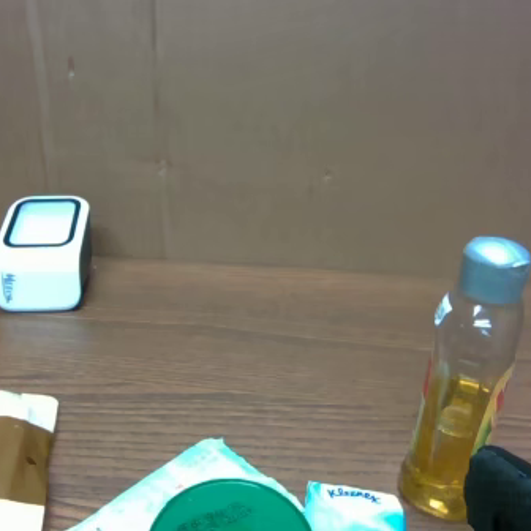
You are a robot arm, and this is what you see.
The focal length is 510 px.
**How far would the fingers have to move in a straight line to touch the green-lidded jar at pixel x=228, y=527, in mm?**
111

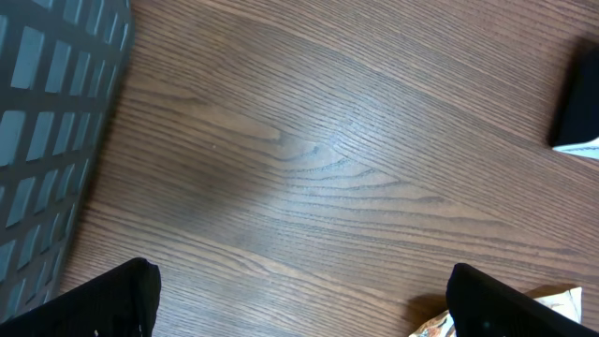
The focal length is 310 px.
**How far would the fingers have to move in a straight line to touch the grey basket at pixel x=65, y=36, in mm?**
161

